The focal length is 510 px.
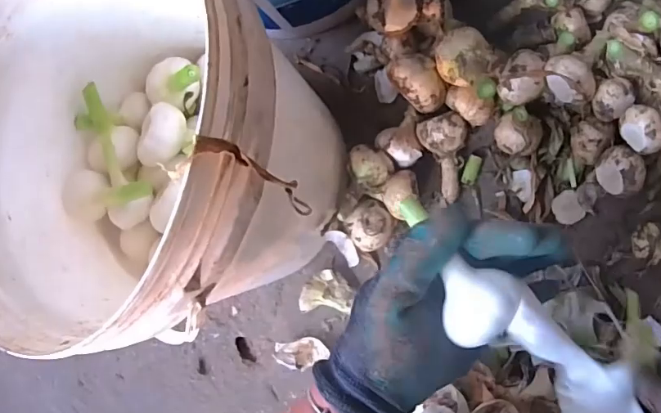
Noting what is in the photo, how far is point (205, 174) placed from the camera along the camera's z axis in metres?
0.246

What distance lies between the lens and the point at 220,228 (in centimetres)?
27.6

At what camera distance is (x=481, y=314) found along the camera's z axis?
26.5cm

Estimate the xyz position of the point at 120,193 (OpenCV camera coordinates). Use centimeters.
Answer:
(-21.3, -1.5, 48.0)

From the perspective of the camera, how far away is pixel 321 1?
541mm

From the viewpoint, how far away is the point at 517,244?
262 millimetres

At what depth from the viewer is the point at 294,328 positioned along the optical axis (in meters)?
0.594

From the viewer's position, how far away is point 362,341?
27.7 centimetres

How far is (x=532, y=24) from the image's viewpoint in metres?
0.542

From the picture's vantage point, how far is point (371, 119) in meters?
0.570

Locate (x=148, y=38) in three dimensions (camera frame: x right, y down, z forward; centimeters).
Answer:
(-18.9, -16.7, 46.7)
